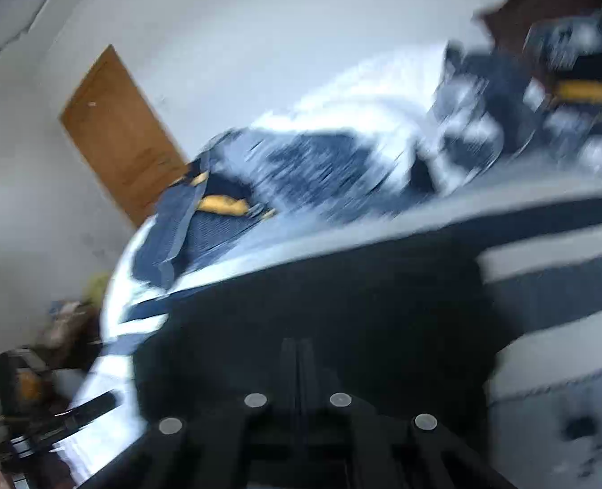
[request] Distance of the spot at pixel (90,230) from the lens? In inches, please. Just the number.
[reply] 75.6
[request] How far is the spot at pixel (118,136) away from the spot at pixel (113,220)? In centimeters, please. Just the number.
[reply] 83.2
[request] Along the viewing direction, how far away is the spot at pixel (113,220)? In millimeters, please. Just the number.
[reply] 2205
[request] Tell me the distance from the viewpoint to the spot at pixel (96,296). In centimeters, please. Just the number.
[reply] 138.1
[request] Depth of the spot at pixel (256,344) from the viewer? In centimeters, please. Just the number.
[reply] 29.0
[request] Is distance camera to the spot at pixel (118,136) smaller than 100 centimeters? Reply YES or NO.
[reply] NO
